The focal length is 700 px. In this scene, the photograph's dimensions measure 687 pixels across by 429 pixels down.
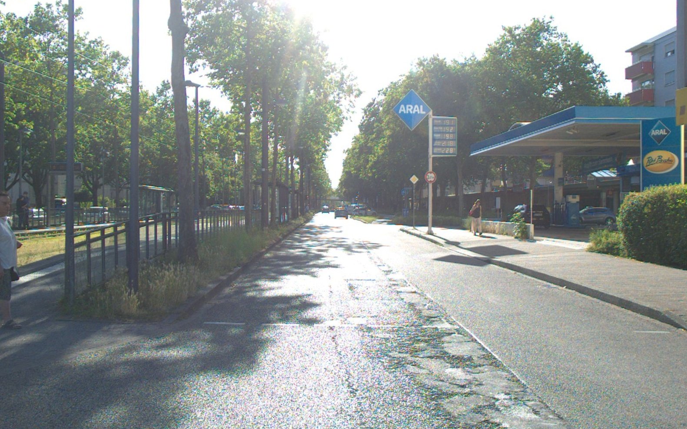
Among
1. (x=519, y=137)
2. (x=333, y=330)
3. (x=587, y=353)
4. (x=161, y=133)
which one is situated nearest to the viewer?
(x=587, y=353)

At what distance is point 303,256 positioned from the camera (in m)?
21.2

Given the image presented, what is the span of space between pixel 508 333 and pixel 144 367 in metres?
4.42

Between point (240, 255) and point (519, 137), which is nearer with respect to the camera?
point (240, 255)

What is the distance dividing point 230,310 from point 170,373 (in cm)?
392

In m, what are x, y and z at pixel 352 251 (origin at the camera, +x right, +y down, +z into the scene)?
(0.31, 1.21, 24.14)

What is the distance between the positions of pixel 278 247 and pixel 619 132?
18834 mm

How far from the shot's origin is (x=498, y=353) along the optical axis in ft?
24.4

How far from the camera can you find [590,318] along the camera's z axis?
10036 mm

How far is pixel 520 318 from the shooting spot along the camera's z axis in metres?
9.90

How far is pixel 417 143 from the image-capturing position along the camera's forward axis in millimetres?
70106

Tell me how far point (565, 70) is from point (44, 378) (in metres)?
60.5

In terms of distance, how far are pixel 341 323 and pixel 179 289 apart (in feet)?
8.69

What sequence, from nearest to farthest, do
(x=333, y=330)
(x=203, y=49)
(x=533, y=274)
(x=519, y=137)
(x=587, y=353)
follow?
(x=587, y=353)
(x=333, y=330)
(x=533, y=274)
(x=203, y=49)
(x=519, y=137)

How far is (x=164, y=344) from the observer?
7667 millimetres

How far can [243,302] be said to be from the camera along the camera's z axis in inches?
432

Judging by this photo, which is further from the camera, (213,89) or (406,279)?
(213,89)

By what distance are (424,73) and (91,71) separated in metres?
43.8

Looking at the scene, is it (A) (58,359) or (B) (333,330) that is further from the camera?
(B) (333,330)

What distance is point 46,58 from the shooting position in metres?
36.2

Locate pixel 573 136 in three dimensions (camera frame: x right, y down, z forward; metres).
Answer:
(11.76, -3.82, 35.92)

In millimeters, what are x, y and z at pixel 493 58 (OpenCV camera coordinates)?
(13663, -13535, 63847)

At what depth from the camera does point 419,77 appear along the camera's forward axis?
76743 mm
